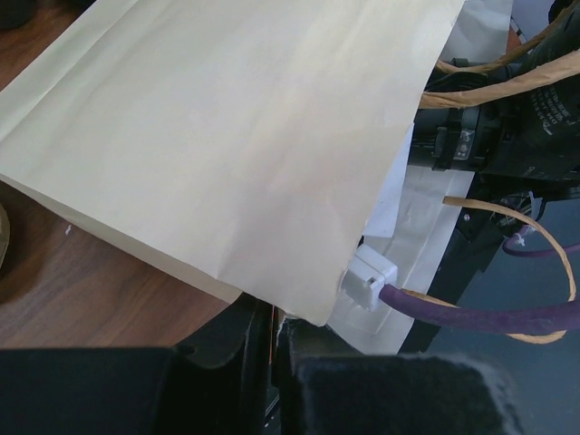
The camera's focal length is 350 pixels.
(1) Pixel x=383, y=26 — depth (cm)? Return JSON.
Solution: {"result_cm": 15}
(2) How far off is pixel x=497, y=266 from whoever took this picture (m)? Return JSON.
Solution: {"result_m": 0.49}
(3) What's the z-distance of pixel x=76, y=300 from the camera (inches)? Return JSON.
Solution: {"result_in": 12}
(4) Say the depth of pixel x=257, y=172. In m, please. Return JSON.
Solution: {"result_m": 0.12}
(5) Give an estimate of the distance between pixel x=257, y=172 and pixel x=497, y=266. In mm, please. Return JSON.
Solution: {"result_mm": 476}
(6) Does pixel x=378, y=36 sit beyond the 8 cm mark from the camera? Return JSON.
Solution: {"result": true}
